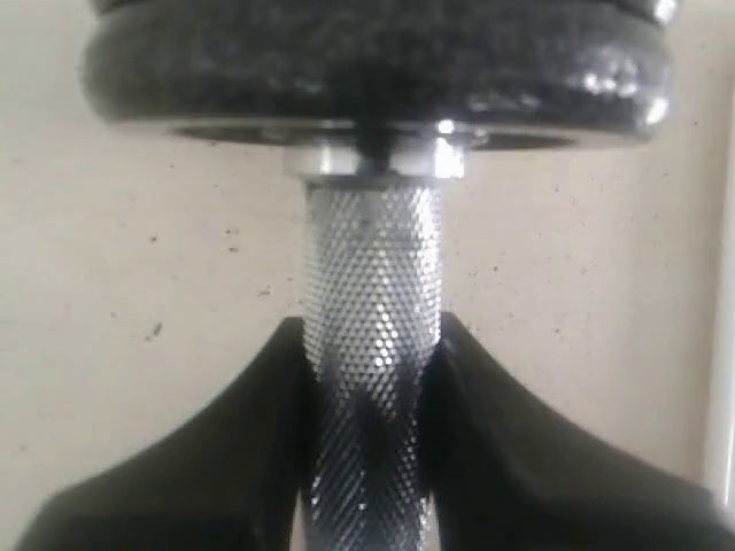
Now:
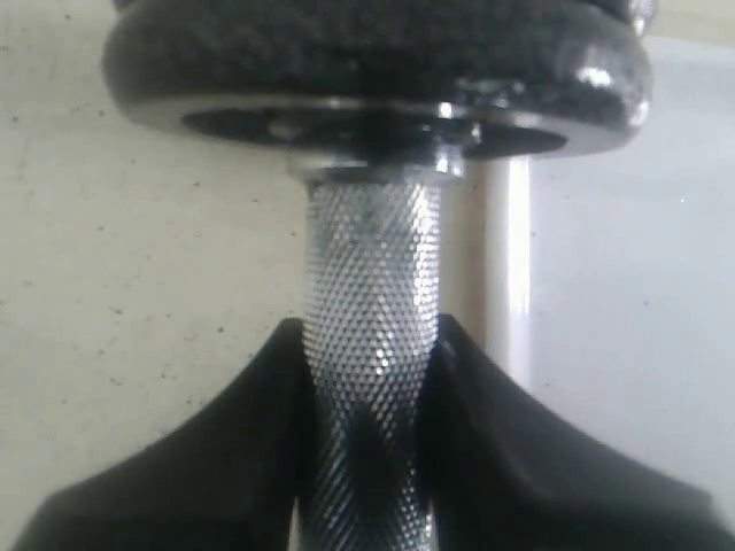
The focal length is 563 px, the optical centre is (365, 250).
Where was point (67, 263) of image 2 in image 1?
hidden
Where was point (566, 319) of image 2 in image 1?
out of view
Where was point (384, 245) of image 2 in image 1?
moved
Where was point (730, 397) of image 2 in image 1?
out of view
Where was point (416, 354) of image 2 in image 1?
moved
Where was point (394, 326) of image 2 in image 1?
moved
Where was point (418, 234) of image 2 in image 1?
moved
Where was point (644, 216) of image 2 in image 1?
out of view
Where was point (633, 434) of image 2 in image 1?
out of view
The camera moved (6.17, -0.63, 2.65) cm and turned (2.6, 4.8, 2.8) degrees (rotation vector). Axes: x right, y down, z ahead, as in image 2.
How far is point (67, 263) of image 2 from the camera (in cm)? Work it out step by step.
Match in image 1: hidden, so can't triangulate
Estimated depth ≈ 13.5 cm
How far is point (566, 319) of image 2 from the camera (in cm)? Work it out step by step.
Match in image 1: out of view, so can't triangulate
Estimated depth ≈ 17.9 cm
